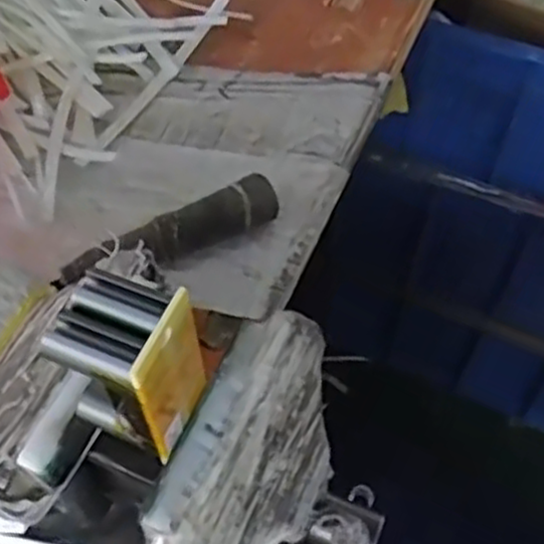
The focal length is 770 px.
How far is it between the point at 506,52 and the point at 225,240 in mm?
403

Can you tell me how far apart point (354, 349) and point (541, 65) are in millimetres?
664

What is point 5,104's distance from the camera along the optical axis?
0.509 metres

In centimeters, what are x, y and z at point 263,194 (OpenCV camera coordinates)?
(-0.5, -4.6, 45.6)

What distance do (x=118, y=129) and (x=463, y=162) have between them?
45.7cm

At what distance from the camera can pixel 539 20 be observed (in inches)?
30.15

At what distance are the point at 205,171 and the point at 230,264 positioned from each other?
7.8cm

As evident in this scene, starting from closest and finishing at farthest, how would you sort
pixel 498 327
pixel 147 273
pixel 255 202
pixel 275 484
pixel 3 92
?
pixel 275 484
pixel 147 273
pixel 255 202
pixel 3 92
pixel 498 327

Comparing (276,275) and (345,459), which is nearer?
(276,275)

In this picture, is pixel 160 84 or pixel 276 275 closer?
pixel 276 275

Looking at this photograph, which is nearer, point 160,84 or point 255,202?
point 255,202

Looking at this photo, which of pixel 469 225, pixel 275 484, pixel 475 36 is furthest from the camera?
pixel 469 225

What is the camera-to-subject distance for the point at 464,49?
744 millimetres

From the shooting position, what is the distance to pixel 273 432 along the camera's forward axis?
26.8 cm

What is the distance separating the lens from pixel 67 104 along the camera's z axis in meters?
0.507

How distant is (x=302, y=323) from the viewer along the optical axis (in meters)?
0.289

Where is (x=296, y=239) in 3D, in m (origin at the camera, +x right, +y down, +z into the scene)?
(0.015, -0.020, 0.469)

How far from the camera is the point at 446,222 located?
94.8cm

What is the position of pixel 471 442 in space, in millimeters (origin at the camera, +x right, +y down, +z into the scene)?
(330, 283, 1279)

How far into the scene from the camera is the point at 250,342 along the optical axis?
0.921ft

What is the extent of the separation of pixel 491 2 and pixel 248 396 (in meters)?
0.631

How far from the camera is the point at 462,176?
0.868 meters

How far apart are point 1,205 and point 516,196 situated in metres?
0.580
